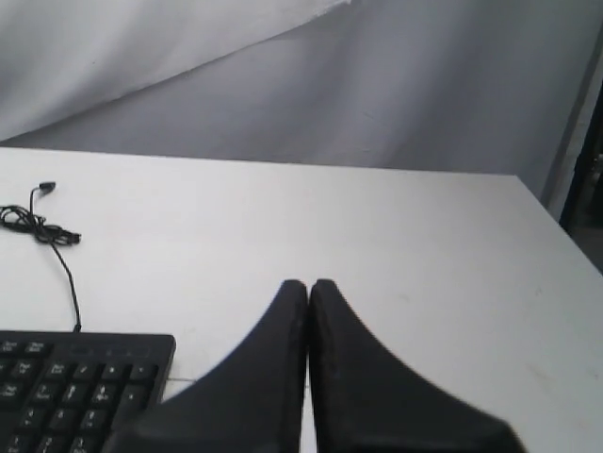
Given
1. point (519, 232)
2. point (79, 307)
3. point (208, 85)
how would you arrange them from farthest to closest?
point (208, 85), point (519, 232), point (79, 307)

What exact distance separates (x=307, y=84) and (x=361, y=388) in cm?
89.0

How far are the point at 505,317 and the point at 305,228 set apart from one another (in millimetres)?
232

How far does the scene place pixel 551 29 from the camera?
32.94 inches

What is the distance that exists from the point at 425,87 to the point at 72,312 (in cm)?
73.2

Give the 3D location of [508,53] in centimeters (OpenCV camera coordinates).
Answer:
(38.0, -28.2, 86.0)

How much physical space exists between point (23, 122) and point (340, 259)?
0.809m

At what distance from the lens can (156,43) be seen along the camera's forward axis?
89.2 centimetres

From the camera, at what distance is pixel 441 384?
1.200 feet

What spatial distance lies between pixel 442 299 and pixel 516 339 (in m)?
0.072

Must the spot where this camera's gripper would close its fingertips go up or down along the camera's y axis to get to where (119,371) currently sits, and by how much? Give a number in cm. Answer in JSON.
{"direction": "down", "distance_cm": 8.1}

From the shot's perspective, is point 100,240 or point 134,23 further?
point 134,23

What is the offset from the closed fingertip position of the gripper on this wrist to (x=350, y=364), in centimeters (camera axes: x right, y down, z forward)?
(0.6, -0.8, -4.5)

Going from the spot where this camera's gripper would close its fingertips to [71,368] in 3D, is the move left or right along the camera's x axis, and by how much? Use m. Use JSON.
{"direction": "left", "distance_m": 0.164}

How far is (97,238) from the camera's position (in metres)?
0.514

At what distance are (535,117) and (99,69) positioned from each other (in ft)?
2.801

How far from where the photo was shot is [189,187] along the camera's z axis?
631 millimetres

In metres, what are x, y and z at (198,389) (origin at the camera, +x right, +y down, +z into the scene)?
(-0.015, 0.026, 0.067)

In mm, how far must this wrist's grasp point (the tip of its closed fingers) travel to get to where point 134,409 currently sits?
235

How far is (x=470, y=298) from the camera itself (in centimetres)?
45.9

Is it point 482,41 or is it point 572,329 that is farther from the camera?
point 482,41

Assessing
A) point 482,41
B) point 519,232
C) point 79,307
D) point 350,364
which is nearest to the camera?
point 350,364

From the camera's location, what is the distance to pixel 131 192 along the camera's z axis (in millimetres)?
612

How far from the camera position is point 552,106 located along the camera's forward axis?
89.6 cm

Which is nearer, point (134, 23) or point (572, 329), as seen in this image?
point (572, 329)

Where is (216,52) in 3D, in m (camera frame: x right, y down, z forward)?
(-0.163, -0.297, 0.896)

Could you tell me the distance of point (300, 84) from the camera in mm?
917
